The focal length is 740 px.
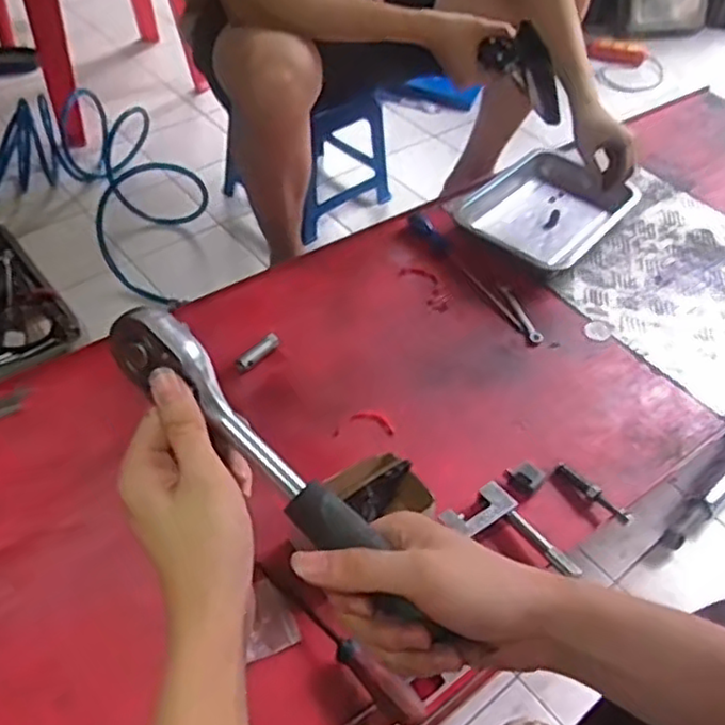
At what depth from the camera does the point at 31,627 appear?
0.740m

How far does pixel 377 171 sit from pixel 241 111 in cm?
55.1

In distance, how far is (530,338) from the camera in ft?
3.443

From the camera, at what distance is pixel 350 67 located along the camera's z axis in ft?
6.850

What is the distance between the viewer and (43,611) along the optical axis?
0.749 meters

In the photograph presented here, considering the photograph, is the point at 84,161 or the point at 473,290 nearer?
the point at 473,290

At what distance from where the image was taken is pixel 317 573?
1.169 ft

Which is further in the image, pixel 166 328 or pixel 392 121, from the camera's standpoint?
pixel 392 121

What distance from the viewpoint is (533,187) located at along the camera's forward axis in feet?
4.339

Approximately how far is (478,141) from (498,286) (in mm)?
434

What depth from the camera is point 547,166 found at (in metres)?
1.318

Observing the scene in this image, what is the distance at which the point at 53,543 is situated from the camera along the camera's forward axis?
31.20 inches

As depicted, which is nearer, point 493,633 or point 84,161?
point 493,633

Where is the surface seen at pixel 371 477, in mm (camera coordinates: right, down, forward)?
(10, 123, 789)

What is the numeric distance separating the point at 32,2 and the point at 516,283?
3.528ft

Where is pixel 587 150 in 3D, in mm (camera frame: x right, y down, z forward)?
(331, -310, 1081)

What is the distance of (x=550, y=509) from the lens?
84.3cm

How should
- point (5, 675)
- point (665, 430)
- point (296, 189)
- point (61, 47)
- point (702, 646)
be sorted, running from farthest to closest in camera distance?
point (61, 47)
point (296, 189)
point (665, 430)
point (5, 675)
point (702, 646)

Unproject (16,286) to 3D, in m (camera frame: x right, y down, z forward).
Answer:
(-0.574, -0.126, 1.222)

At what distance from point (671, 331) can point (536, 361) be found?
0.212 metres

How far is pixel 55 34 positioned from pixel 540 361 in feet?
3.711

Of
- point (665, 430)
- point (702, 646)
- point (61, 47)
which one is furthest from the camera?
point (61, 47)

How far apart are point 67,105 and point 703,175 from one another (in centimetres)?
124.4
